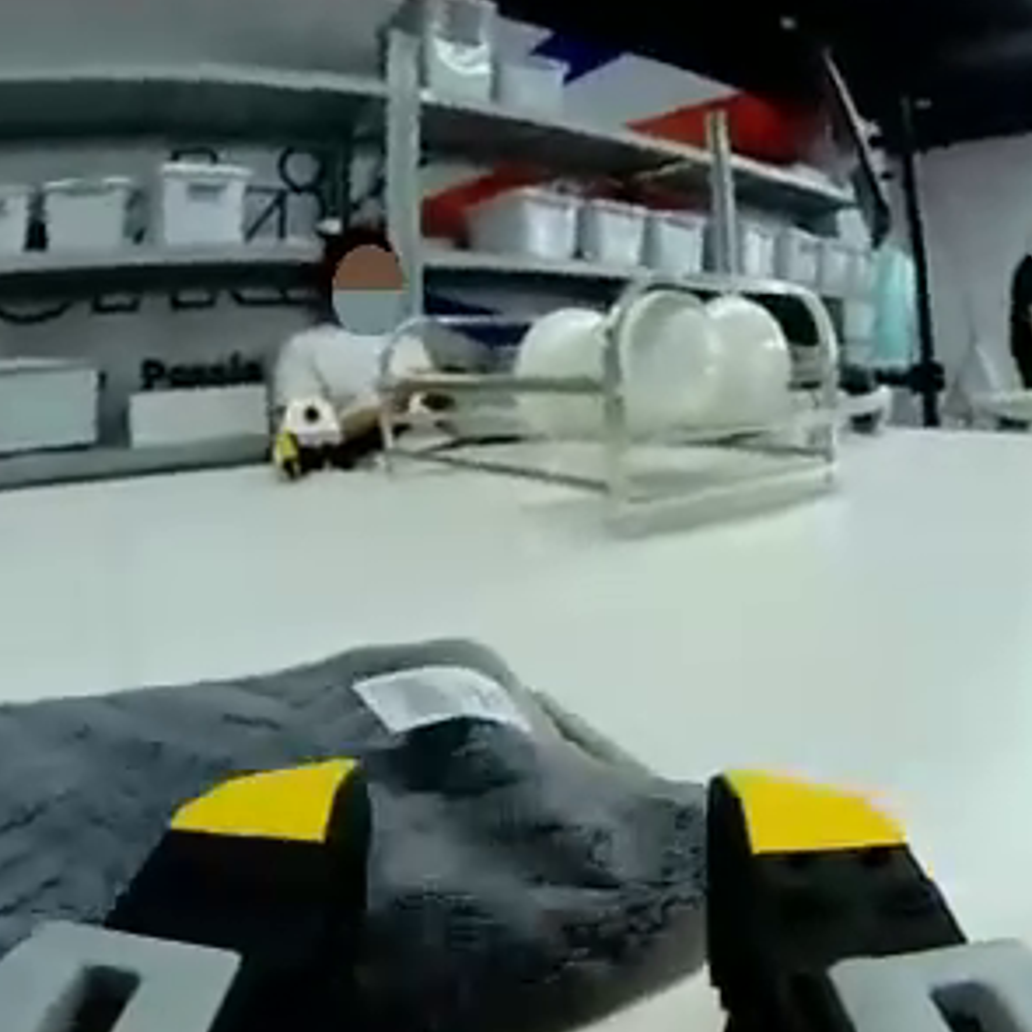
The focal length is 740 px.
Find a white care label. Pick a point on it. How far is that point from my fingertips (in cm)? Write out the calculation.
Where the fingertips would meet: pixel (584, 743), depth ≈ 12.8 cm
White care label: pixel (404, 701), depth ≈ 19.0 cm
Forward = object depth − fingertip depth = 19.0 − 12.8 = 6.2 cm
Right of the fingertips ≈ -4.3 cm
Down from the fingertips ≈ 1.5 cm
Total distance = √(forward² + right² + down²) = √(6.2² + (-4.3)² + 1.5²) = 7.7 cm
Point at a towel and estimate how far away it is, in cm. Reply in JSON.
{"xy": [554, 886], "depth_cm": 13.1}
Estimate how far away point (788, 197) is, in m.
3.795
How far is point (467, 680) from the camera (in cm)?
20.3
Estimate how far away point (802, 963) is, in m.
0.063
